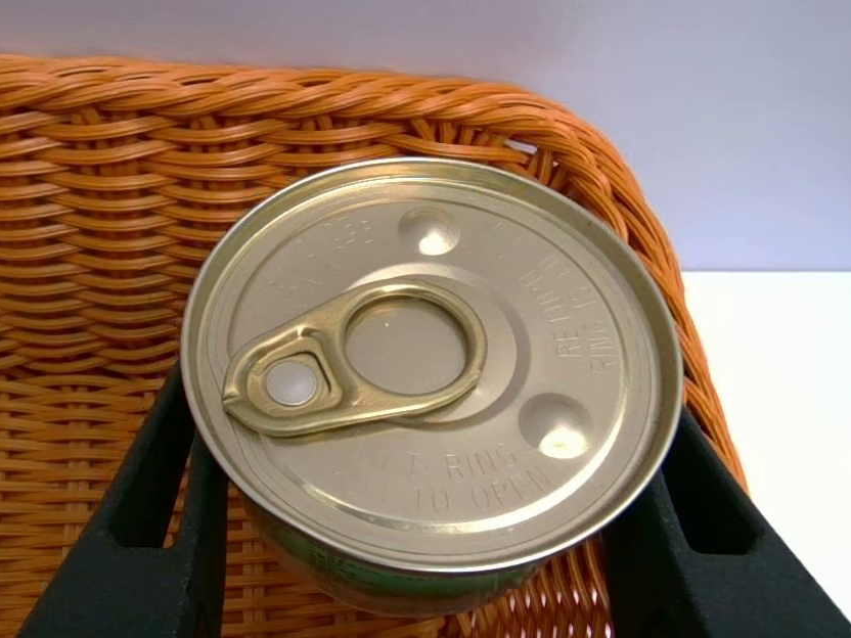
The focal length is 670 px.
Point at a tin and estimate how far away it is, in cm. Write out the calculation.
Location: (401, 358)
Edge pixels: (239, 486), (629, 248)
Size in pixels = √((629 - 239)² + (486 - 248)²) = 457 px
Physical size ≈ 6.9 cm
Depth = focal length · physical size / size in pixels = 670 · 6.9 / 457 = 10.1 cm
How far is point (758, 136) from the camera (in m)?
0.193
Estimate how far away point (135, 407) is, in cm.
19.1
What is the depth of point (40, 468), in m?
0.181
